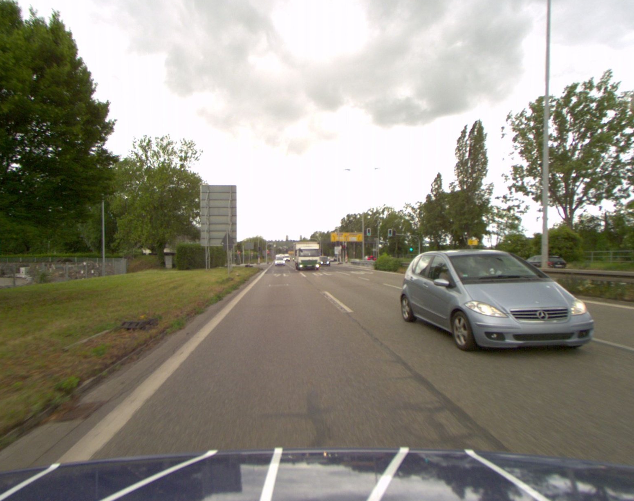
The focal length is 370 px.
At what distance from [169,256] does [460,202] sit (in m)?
41.1

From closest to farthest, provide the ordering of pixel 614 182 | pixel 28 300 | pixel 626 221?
pixel 28 300 < pixel 626 221 < pixel 614 182

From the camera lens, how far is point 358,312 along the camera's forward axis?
1043 cm

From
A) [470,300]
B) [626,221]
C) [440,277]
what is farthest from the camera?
[626,221]

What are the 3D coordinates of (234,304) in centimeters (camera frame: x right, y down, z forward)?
(-303, 192, 1291)

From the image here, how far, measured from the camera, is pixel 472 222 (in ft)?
188

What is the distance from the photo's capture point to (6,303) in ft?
36.5

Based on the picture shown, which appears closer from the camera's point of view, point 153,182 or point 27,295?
point 27,295

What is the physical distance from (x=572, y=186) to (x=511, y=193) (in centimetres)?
623

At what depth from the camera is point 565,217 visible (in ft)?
182

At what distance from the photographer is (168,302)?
12.3 metres

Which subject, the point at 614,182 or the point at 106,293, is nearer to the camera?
the point at 106,293

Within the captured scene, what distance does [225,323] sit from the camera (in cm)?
929

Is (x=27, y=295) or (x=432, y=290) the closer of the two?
(x=432, y=290)

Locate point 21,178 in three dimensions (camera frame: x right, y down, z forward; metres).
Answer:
(-9.43, -2.28, 10.93)

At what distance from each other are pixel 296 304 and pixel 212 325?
360 cm

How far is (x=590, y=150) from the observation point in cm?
3887

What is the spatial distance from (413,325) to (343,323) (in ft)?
5.00

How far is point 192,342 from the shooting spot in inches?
284

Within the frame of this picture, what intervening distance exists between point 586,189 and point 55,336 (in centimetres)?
4962

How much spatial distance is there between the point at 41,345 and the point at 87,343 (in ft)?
2.68

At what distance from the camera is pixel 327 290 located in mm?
16439

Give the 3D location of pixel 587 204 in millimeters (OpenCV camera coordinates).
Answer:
(28447, -4813, 43447)
